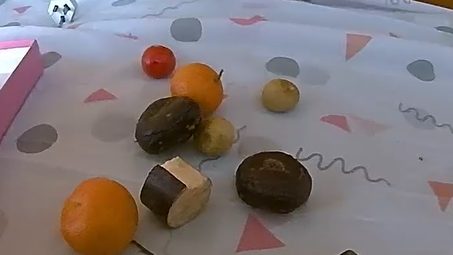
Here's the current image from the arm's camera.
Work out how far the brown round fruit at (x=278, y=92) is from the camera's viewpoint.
Approximately 0.302 m.
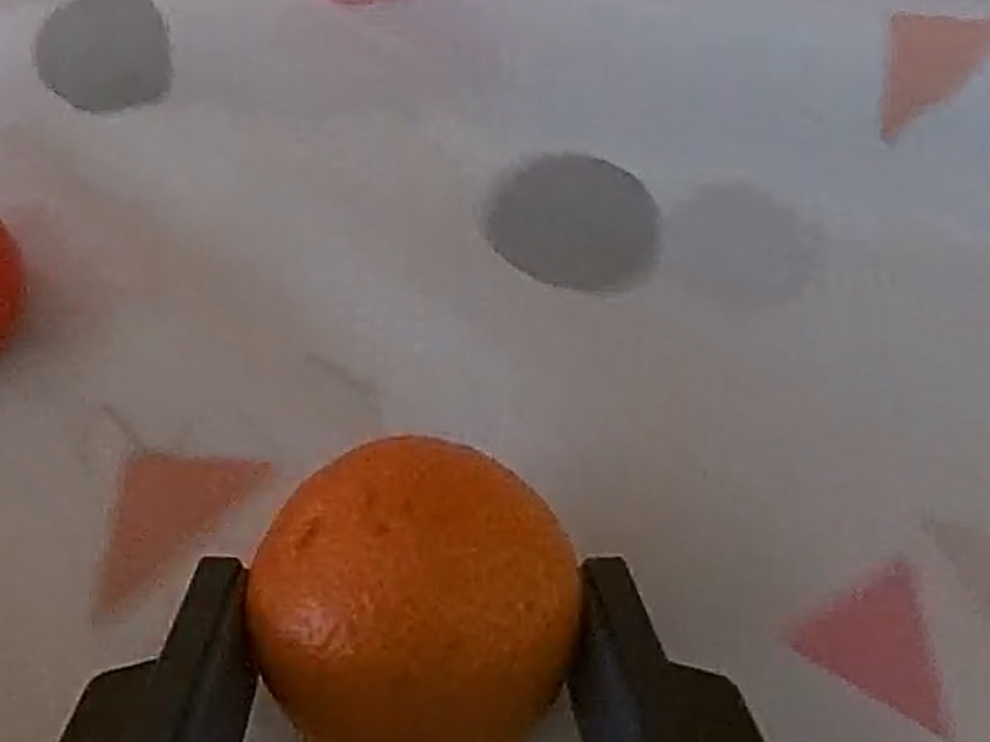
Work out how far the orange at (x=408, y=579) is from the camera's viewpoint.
Approximately 0.098 m.
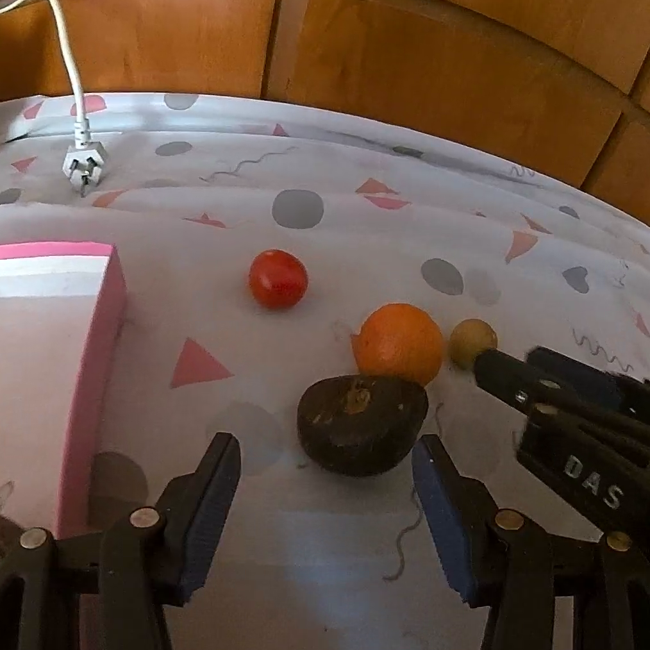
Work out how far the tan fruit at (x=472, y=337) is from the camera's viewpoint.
Approximately 0.190 m.
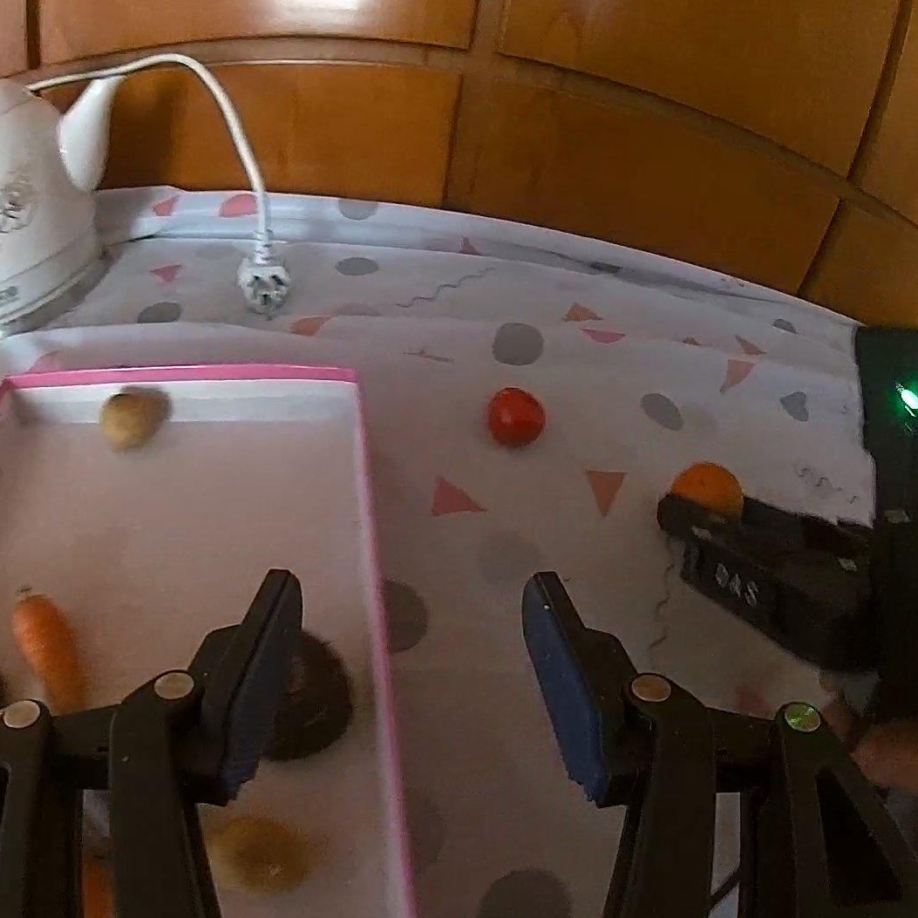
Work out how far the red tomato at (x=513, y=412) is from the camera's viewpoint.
Approximately 0.255 m.
